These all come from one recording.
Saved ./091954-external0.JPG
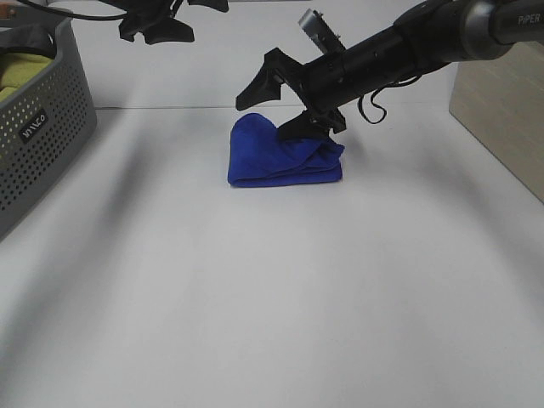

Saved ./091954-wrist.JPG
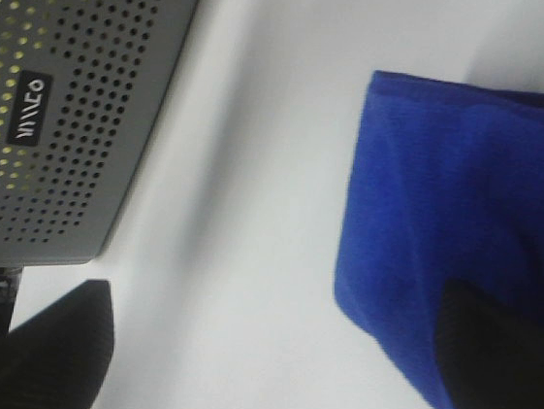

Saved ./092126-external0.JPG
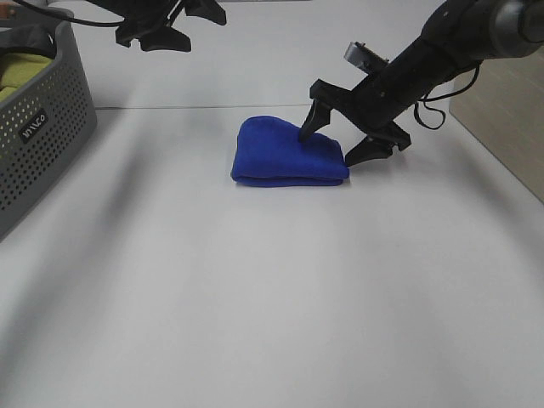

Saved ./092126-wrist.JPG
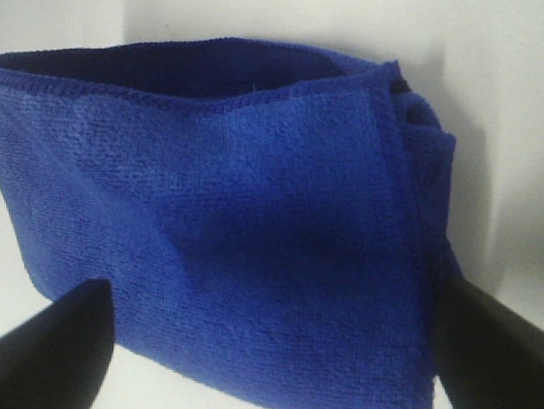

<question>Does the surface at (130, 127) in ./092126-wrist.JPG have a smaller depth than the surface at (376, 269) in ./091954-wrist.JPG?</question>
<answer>yes</answer>
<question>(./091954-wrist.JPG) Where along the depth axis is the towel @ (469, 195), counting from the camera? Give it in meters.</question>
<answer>0.132m</answer>
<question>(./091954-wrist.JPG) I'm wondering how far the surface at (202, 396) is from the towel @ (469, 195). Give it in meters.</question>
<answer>0.234m</answer>
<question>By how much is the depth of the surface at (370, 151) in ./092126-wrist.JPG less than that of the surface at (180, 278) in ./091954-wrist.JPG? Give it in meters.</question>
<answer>0.221m</answer>
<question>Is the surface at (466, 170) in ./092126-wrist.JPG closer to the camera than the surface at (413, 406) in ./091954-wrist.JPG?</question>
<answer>yes</answer>
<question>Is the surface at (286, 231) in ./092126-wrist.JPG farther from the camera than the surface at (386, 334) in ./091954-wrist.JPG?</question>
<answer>no</answer>
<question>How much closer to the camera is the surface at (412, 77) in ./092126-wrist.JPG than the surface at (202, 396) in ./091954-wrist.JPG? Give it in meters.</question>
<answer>0.160m</answer>
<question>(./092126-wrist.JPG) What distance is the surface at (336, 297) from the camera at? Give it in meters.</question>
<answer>0.120m</answer>
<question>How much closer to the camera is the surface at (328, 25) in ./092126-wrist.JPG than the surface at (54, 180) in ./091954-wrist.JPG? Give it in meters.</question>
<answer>0.211m</answer>
